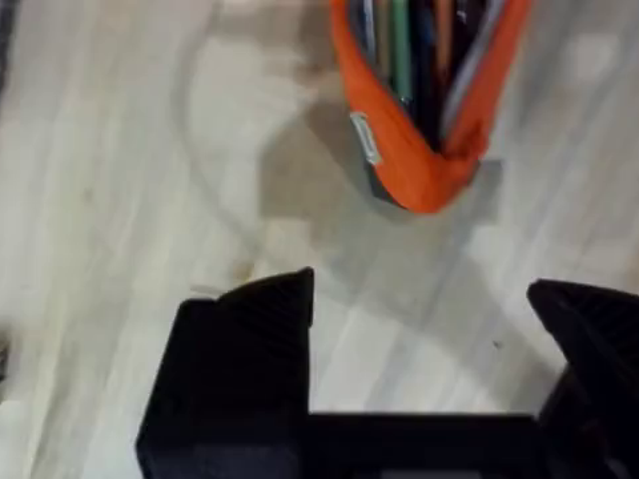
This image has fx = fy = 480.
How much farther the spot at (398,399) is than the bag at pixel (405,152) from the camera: fourteen centimetres.
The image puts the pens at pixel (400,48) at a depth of thirty-one centimetres.
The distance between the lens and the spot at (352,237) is forty centimetres.
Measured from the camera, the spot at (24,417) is forty-five centimetres away.
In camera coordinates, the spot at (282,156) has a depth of thirty-eight centimetres.
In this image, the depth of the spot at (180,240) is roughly forty centimetres.
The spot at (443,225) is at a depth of forty centimetres.
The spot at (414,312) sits forty-two centimetres from the camera.
